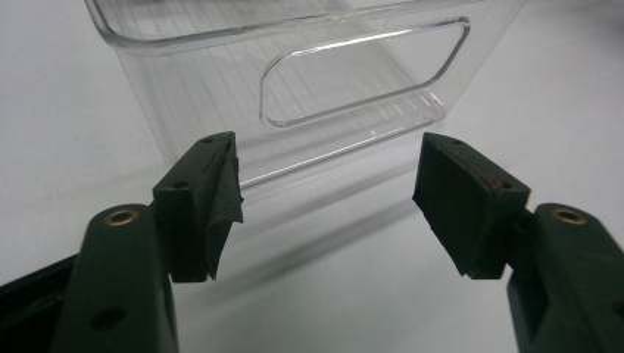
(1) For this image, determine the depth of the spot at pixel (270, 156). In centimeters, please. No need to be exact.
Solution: 16
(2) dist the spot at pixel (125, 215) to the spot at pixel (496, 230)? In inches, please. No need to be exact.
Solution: 3
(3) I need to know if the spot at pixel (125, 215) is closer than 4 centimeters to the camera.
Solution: No.
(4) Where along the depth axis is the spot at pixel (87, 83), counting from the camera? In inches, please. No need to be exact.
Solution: 7
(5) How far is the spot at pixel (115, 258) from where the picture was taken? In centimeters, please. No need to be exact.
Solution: 6
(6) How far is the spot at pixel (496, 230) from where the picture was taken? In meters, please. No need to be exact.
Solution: 0.08
